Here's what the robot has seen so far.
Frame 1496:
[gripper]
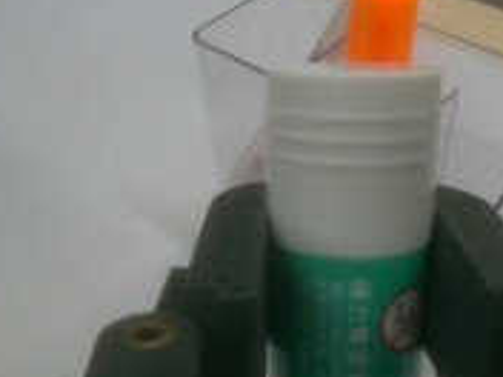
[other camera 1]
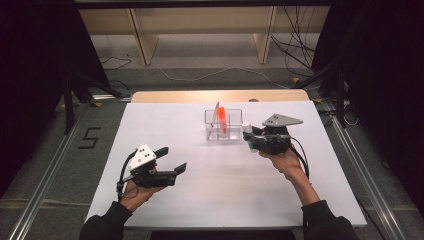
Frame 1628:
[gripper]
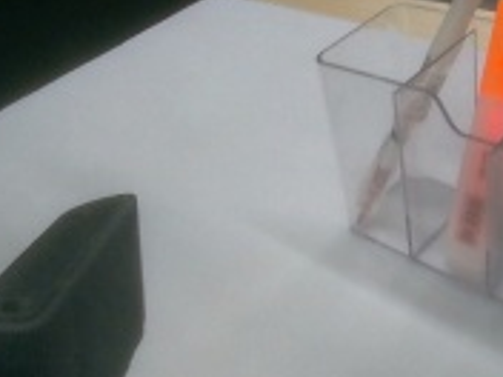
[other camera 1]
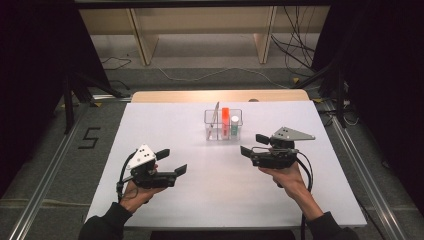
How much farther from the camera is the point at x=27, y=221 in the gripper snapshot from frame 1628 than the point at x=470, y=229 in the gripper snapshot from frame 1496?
32 cm
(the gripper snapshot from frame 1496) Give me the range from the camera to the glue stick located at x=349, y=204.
7 cm
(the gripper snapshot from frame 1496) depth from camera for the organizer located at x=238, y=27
25 cm
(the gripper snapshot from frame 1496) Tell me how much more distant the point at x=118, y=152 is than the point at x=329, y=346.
27 cm
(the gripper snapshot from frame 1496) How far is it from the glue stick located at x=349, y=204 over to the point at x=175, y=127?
29 cm
